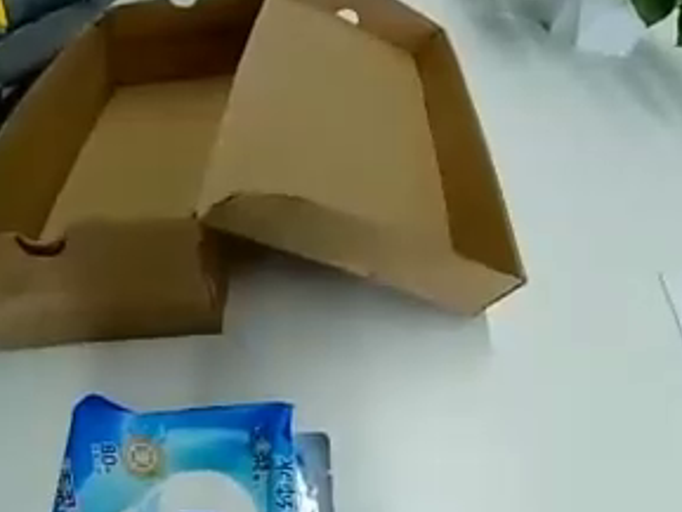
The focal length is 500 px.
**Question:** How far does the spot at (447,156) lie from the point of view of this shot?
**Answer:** 33.9 cm

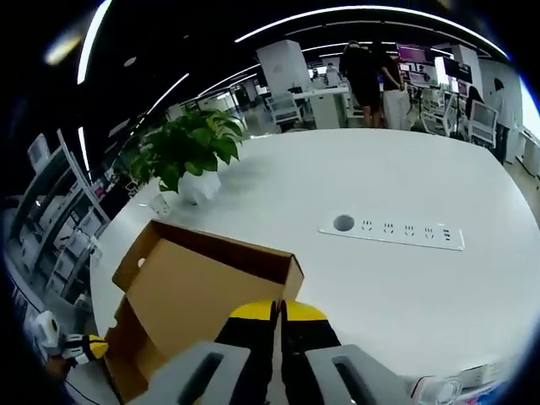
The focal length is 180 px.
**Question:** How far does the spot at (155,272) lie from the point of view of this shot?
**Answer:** 22.5 cm

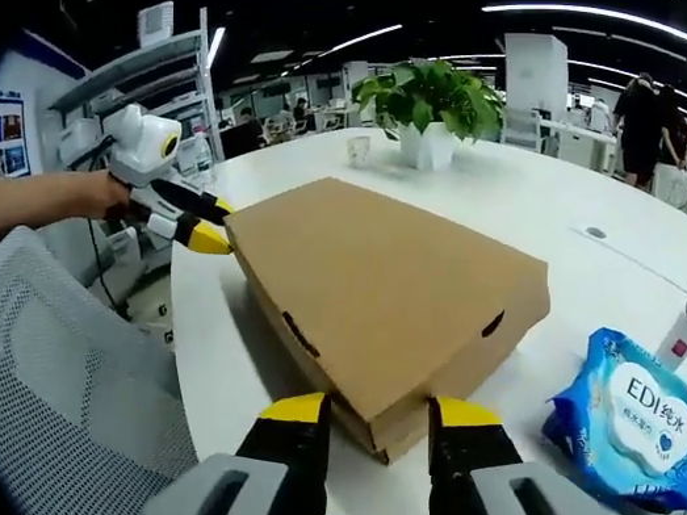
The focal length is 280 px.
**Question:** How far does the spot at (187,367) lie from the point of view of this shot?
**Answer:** 24.0 cm

